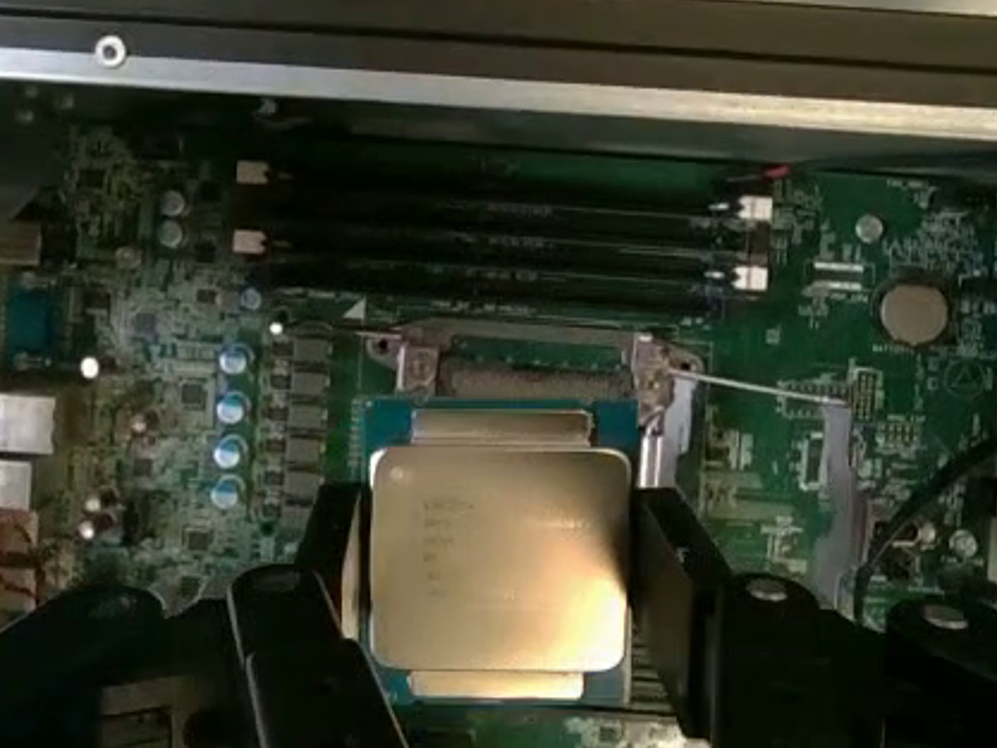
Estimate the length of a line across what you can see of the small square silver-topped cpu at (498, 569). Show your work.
Actual span: about 3.2 cm
Opposite edges: (497, 669), (500, 449)
Span in pixels = sqrt((500 - 497)^2 + (669 - 449)^2) = 220 px
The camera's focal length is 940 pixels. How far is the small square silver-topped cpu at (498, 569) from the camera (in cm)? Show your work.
Distance = focal length * actual span / span in pixels = 940 * 3.2 / 220 = 13.7 cm
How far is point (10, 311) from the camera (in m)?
0.290
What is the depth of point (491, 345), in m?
0.292
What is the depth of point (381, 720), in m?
0.077
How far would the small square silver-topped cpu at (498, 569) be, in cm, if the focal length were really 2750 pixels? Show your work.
Distance = focal length * actual span / span in pixels = 2750 * 3.2 / 220 = 40.0 cm
